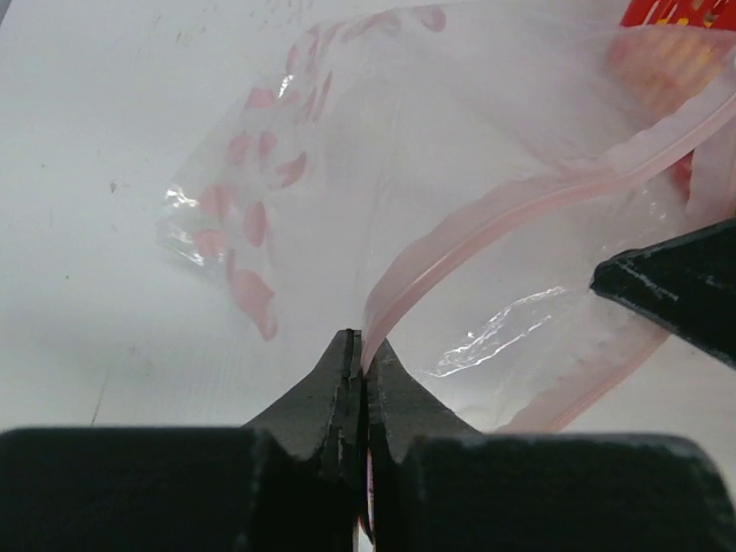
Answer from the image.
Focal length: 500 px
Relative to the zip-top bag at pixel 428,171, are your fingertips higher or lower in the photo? lower
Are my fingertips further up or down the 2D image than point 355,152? down
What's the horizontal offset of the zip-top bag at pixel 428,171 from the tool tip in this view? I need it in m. right 0.055 m
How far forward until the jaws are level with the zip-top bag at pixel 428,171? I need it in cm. 27.2 cm
